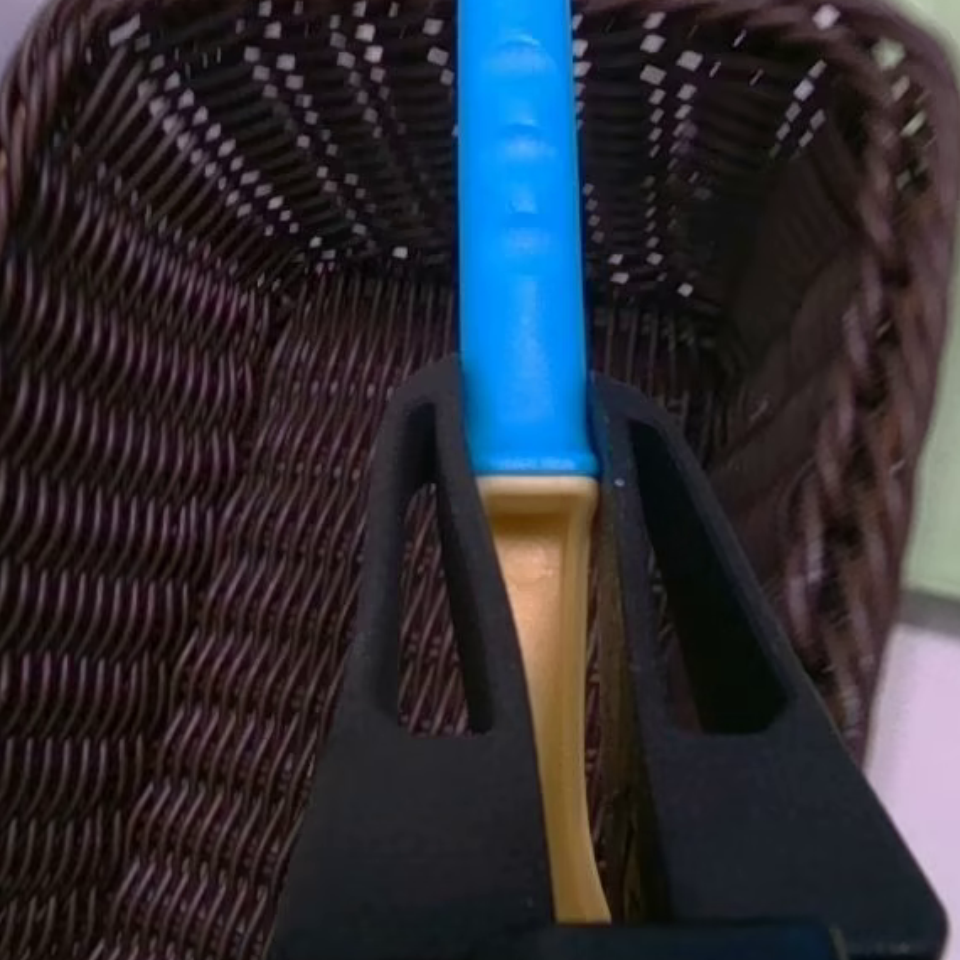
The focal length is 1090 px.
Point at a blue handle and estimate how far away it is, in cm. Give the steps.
Location: (522, 275)
Endpoints: (458, 200), (577, 193)
Span in pixels = √((577 − 458)² + (200 − 193)²) = 119 px
True span ≈ 1.4 cm
Depth = focal length × true span ÷ span in pixels = 1090 × 1.4 ÷ 119 = 12.8 cm
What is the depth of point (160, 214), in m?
0.275
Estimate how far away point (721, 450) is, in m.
0.263
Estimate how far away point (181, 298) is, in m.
0.287
